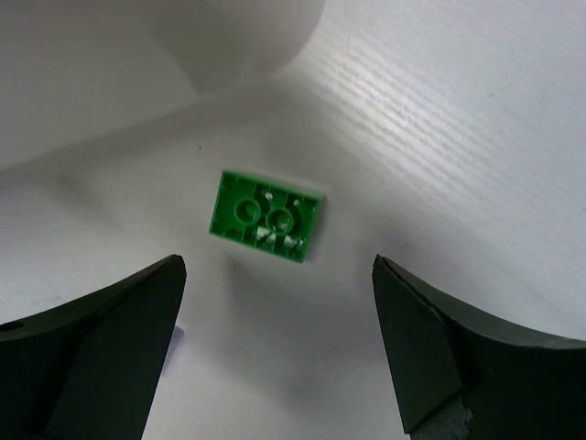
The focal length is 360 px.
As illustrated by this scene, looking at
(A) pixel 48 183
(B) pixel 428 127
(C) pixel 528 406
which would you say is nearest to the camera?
(C) pixel 528 406

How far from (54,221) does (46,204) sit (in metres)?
0.01

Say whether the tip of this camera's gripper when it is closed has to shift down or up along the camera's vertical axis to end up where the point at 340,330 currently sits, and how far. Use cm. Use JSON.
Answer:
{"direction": "down", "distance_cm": 4.0}

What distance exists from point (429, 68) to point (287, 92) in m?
0.07

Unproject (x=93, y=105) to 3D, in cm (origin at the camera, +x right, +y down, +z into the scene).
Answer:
(-11.0, -6.6, 19.6)

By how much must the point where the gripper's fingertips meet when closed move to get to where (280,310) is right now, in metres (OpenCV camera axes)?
(-0.001, 0.030, 0.047)

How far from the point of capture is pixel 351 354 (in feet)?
0.64

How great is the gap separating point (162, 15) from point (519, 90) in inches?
6.89

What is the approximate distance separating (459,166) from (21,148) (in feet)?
0.80

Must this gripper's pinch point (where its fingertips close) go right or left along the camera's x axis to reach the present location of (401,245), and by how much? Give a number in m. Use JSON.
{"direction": "right", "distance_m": 0.060}

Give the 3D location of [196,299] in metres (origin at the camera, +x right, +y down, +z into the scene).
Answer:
(-0.055, 0.042, 0.205)

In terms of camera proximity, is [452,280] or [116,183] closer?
[452,280]

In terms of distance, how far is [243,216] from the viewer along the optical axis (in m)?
0.17

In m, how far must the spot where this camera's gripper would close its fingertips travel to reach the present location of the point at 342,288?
0.05

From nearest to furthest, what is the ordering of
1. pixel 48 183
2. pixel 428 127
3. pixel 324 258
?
1. pixel 428 127
2. pixel 324 258
3. pixel 48 183

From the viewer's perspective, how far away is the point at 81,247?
0.21 meters

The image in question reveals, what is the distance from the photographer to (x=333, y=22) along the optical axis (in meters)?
0.17

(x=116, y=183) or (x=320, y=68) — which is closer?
(x=320, y=68)

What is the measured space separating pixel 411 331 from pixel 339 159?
0.10m

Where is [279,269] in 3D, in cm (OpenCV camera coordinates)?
(-0.7, 2.3, 19.3)

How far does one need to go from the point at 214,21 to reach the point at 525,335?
0.600 feet

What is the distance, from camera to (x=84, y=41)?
0.19 meters

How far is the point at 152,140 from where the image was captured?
19.3 centimetres

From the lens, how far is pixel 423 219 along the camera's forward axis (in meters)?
0.17

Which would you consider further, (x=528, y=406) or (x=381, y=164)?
(x=381, y=164)

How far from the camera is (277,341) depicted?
20.0cm

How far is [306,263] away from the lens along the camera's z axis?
19.0 cm
